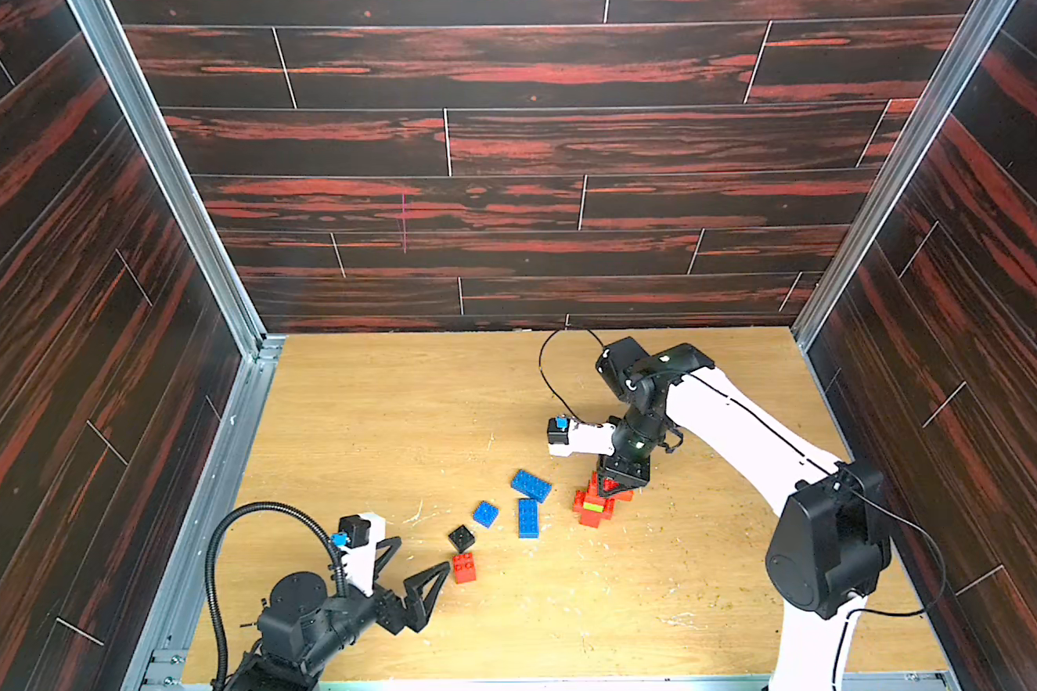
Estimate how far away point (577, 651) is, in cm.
83.5
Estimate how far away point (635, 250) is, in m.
1.080
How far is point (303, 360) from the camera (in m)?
1.210
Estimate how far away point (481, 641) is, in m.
0.845
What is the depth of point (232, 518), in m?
0.645
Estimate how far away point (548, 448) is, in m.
0.801
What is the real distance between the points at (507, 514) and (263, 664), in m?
0.459
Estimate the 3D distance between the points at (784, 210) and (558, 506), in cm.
65.8
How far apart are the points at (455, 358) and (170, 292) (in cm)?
52.6
